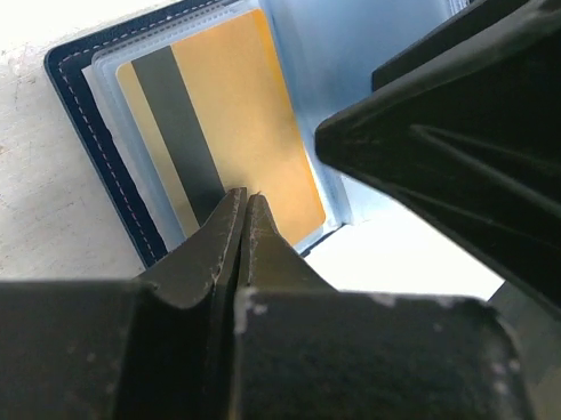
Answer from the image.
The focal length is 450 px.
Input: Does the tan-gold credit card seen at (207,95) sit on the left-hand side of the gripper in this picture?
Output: Yes.
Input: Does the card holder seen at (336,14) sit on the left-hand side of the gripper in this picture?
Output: No.
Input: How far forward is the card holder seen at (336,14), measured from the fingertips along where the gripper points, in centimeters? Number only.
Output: 5.3
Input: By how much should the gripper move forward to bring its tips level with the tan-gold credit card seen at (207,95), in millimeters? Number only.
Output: 20
